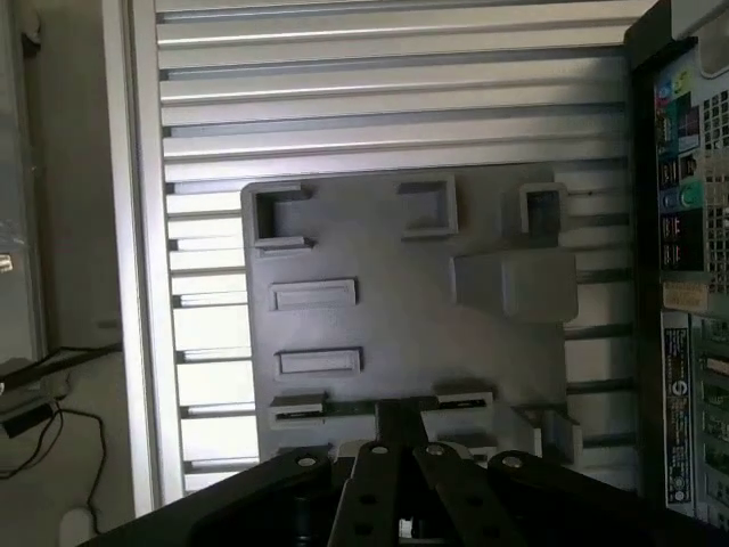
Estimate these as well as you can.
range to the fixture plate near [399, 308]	12.2 inches
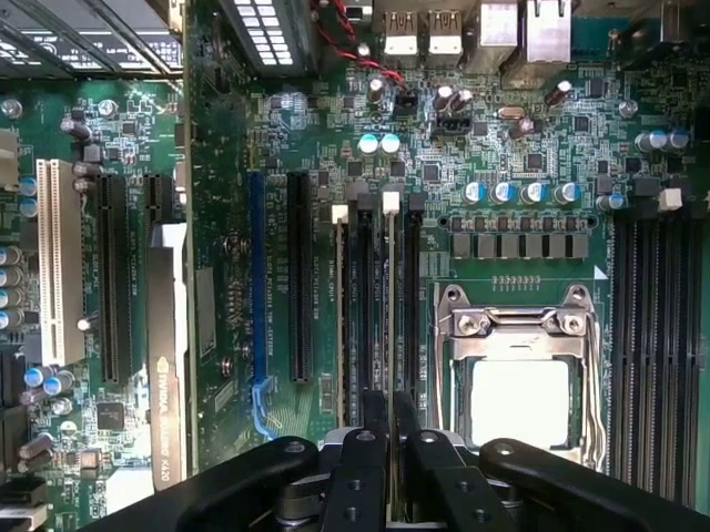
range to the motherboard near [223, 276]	5.8 inches
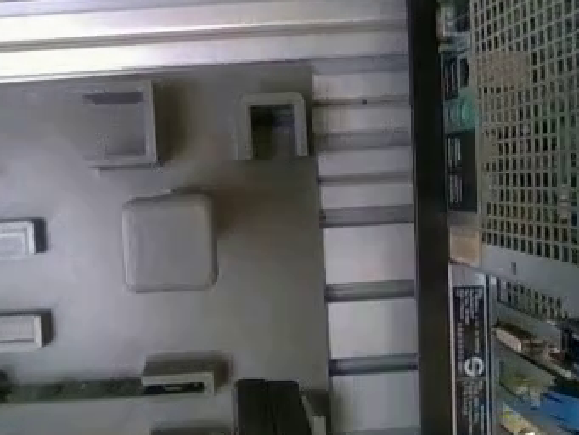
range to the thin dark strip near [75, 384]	13.2 inches
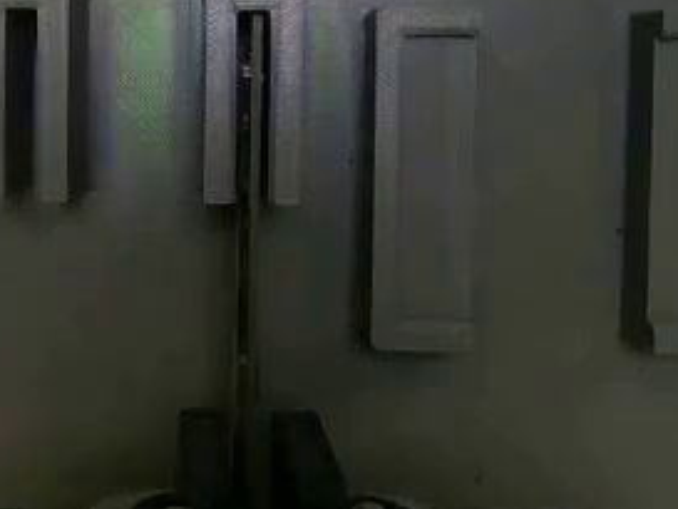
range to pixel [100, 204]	6.7 inches
